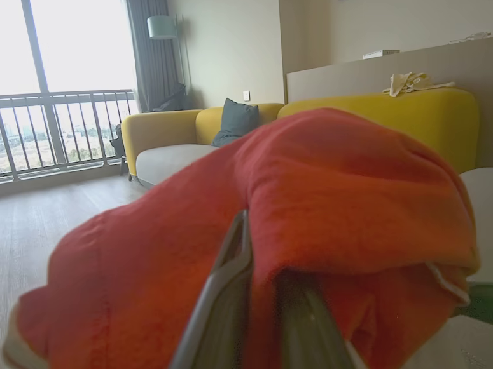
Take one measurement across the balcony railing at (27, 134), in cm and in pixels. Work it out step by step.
True size ≈ 78.3 cm
Edge pixels: (25, 94), (30, 172)
Apparent size = √((30 − 25)² + (172 − 94)²) = 78 px
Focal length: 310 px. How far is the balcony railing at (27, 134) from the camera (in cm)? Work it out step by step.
Distance = focal length × true size / apparent size = 310 × 78.3 / 78 = 311.2 cm
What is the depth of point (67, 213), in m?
2.200
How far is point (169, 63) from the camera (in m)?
3.625
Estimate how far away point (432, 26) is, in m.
1.783
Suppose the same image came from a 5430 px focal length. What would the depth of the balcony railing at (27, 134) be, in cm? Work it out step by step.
Distance = focal length × true size / apparent size = 5430 × 78.3 / 78 = 5450.9 cm
